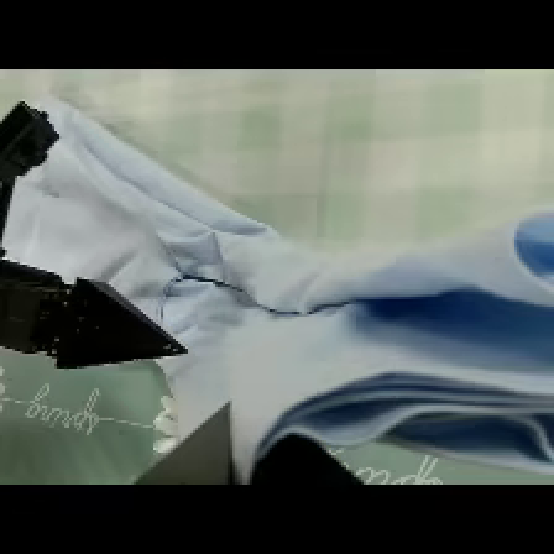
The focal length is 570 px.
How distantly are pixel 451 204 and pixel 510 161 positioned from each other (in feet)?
0.153

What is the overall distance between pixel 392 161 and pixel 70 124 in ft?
1.091

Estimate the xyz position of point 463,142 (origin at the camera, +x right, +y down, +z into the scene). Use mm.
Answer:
(162, -120, 413)

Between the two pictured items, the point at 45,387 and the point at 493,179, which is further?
the point at 45,387

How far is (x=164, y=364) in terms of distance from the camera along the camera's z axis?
1.637ft

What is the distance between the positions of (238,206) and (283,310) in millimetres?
108

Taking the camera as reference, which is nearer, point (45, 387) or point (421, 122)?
point (421, 122)

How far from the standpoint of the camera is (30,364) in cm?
58.5

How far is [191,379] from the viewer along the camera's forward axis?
1.566 feet

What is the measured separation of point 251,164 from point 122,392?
0.237m

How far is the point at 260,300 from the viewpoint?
18.03 inches

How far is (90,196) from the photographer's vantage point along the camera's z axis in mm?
556

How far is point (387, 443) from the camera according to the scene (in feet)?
1.346

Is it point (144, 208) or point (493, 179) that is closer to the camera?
point (493, 179)

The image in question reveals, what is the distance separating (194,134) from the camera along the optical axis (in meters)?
0.523

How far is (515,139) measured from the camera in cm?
39.7

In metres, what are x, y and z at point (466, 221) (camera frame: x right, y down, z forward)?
(0.161, -0.062, 0.406)

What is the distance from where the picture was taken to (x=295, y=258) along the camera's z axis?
0.456 metres

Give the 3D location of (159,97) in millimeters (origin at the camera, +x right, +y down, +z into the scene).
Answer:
(-78, -203, 547)

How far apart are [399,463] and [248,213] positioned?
235 mm

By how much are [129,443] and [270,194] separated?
0.256 meters
